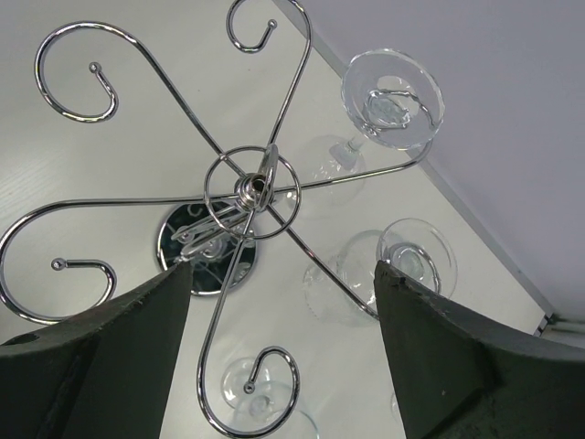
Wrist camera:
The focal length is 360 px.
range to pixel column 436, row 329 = 3.4 inches
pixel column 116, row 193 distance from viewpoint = 19.0 inches
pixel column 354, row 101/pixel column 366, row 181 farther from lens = pixel column 366, row 181
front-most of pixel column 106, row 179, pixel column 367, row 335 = pixel column 106, row 179
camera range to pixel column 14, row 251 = 17.2 inches
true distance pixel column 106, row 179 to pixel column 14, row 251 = 5.4 inches
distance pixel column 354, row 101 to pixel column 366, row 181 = 15.1 inches
